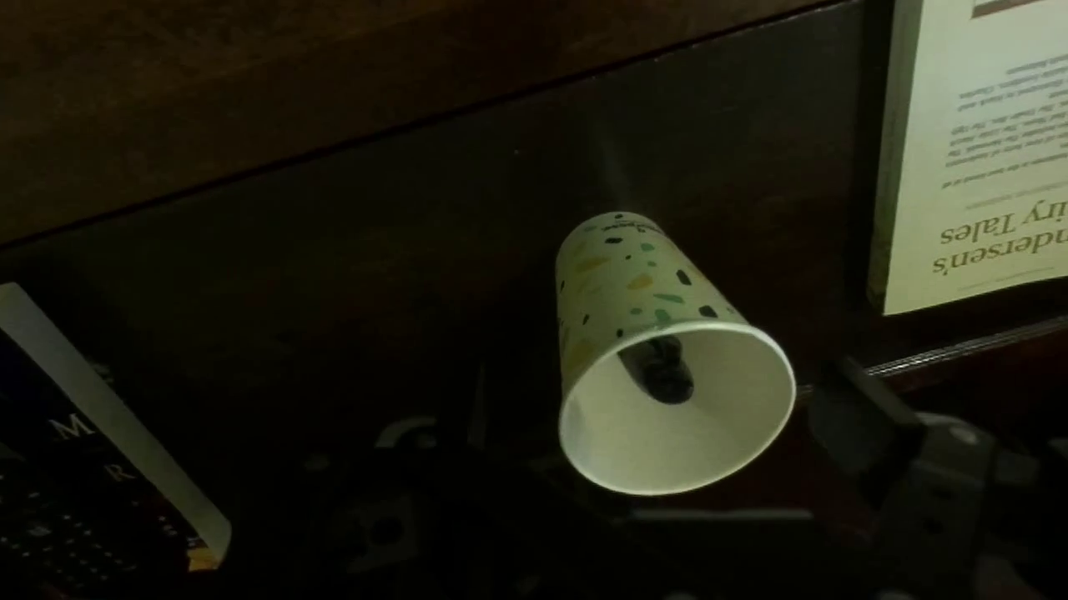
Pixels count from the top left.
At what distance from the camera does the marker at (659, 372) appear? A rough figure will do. 19 cm
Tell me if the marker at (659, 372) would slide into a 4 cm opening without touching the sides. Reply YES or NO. YES
